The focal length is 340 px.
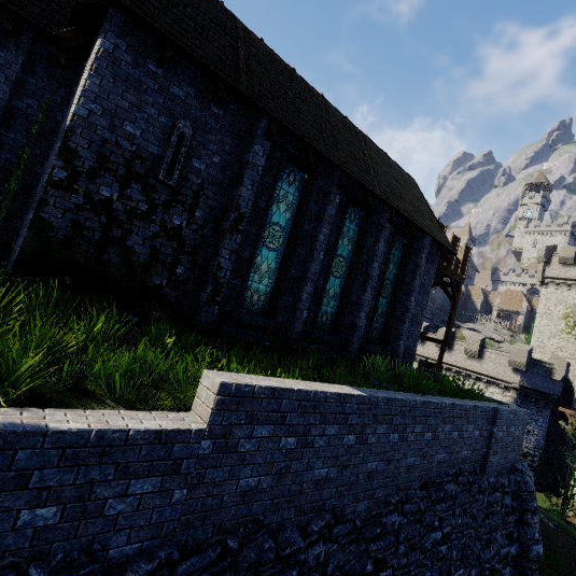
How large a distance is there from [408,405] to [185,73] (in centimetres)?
920

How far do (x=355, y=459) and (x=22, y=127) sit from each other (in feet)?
36.1

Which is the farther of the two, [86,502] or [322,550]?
[322,550]

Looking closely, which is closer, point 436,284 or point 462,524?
point 462,524

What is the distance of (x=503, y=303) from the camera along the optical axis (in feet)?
243

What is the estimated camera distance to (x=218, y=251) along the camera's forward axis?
900 centimetres

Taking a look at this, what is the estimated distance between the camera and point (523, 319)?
70.4 metres

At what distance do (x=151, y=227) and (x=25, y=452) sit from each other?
5668mm

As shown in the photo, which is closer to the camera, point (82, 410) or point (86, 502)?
point (86, 502)

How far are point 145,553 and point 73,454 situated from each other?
1.62 m

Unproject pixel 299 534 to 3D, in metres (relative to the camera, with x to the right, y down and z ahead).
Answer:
(0.21, 3.99, 5.73)

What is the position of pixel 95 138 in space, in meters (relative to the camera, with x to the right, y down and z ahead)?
(-3.97, -3.12, 7.25)

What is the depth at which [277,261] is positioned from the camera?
1052 cm

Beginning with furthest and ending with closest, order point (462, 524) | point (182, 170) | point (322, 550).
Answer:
point (462, 524) → point (182, 170) → point (322, 550)

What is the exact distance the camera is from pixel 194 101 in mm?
8355

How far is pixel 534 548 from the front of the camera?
11.7m

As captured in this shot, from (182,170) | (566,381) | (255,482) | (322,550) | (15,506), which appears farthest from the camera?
(566,381)

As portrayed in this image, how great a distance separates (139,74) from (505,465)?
51.8 feet

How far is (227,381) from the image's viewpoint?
4611mm

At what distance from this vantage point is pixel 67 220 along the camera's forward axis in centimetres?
717

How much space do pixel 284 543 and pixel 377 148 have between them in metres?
14.3

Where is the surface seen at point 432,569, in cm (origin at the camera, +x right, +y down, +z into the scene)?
(350, 675, 838)

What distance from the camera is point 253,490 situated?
16.7 feet
